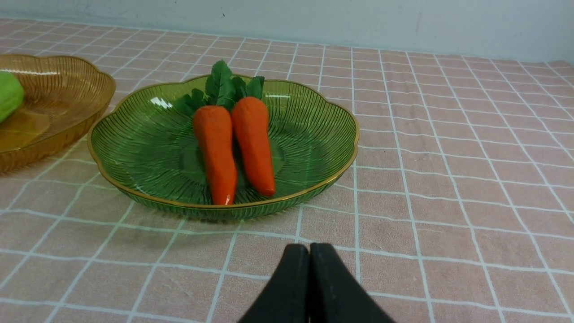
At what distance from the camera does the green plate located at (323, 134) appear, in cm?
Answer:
around 44.4 cm
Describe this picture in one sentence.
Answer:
Two orange carrots with green tops lie on a green plate beside a partly visible amber plate, on a pinkish checked cloth, with a dark gripper at the bottom edge.
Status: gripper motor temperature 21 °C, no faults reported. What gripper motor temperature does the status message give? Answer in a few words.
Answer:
21 °C
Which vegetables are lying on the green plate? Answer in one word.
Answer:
Carrots
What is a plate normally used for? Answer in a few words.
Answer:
Serving or holding food
